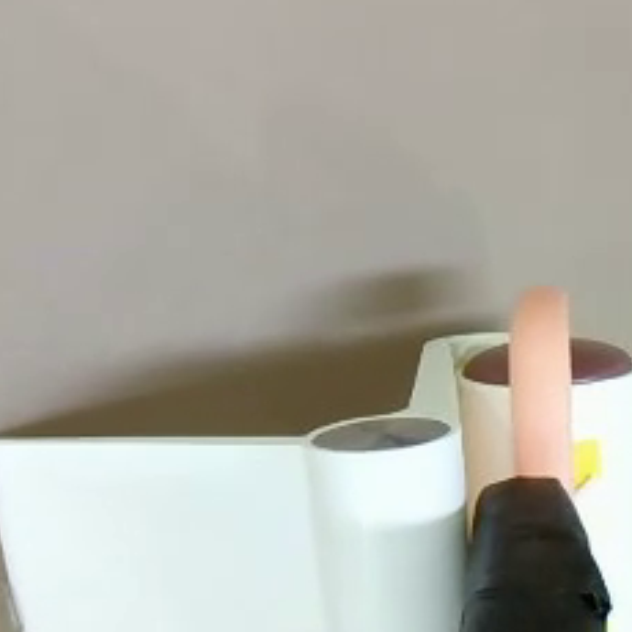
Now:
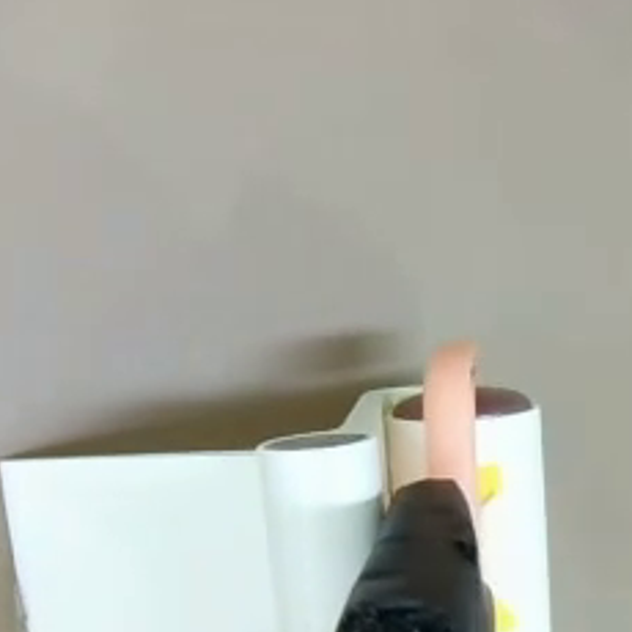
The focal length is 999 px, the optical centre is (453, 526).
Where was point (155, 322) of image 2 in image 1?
[170, 264]
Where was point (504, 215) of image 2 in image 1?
[588, 130]
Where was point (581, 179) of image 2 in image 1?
out of view
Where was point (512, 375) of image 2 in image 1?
[596, 318]
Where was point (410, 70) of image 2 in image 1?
out of view
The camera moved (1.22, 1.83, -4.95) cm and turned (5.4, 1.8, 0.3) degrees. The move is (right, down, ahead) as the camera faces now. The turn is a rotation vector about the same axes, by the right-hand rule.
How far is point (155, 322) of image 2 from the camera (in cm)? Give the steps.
In image 1: (170, 264)
Lens distortion: too large to triangulate
Depth ≈ 26.9 cm
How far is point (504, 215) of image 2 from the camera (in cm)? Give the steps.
In image 1: (588, 130)
Lens distortion: too large to triangulate
Depth ≈ 33.3 cm
